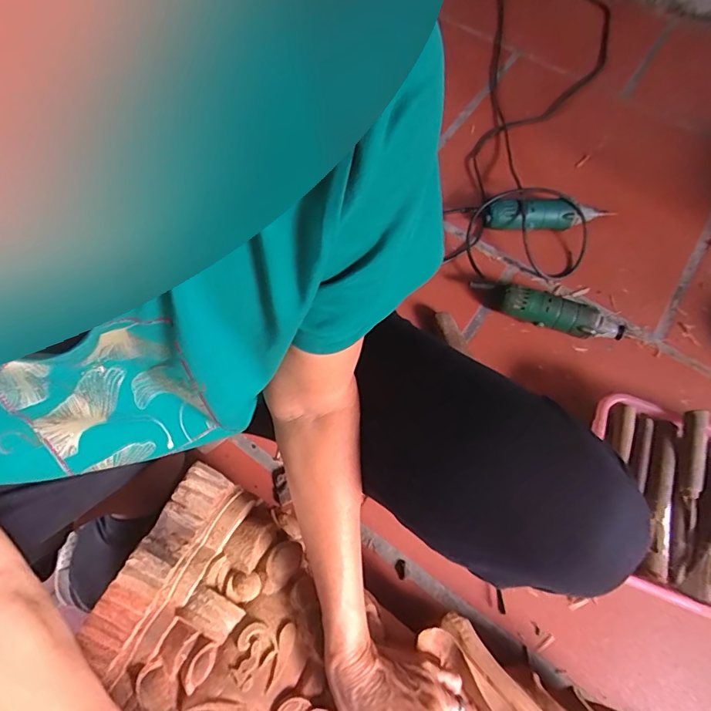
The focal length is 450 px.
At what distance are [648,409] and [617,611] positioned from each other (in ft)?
0.881

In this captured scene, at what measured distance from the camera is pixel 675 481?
0.582 m

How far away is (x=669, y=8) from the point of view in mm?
869

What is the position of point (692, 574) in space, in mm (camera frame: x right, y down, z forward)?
(410, 267, 548)

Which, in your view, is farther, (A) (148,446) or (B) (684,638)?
(B) (684,638)

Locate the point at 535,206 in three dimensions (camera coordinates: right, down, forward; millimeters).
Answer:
(301, -249, 750)

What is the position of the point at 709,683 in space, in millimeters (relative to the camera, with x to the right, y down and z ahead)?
(443, 410, 561)

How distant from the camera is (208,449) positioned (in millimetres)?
652

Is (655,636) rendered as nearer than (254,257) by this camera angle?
No

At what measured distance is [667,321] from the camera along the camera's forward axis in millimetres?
767

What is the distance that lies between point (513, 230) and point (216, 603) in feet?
2.242

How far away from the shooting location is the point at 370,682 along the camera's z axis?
1.207 ft

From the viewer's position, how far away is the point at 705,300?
765 millimetres

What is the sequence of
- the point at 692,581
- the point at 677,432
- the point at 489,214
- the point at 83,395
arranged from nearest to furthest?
1. the point at 83,395
2. the point at 692,581
3. the point at 677,432
4. the point at 489,214

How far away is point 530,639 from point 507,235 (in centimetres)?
60.6

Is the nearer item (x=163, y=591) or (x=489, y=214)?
(x=163, y=591)

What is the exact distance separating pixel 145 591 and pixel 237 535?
88mm

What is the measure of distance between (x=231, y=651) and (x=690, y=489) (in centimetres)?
56.8

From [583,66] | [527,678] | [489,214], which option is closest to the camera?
[527,678]

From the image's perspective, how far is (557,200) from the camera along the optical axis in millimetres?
746

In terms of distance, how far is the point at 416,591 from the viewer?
0.589 m

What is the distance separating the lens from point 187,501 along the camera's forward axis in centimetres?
42.6

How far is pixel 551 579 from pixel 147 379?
0.976 ft
